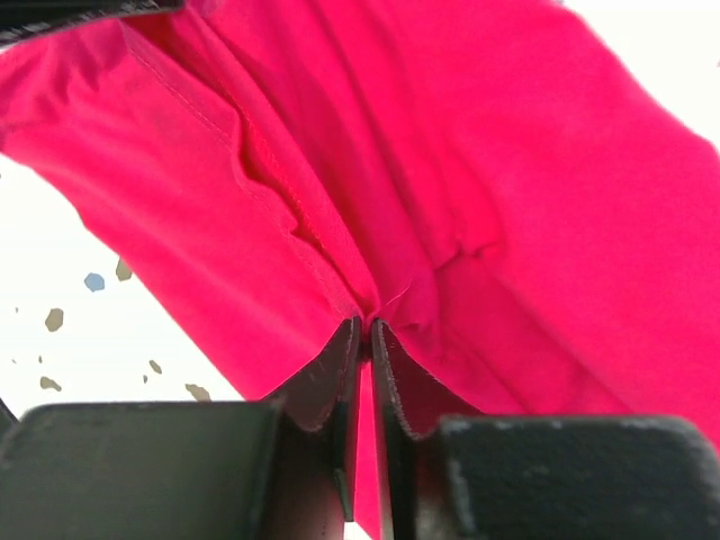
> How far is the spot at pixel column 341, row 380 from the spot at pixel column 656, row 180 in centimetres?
13.1
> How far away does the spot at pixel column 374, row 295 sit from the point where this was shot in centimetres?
16.0
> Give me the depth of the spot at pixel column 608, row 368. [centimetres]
16.3
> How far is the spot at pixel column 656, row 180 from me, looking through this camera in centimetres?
15.0
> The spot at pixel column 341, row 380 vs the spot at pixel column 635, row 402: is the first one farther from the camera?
nope
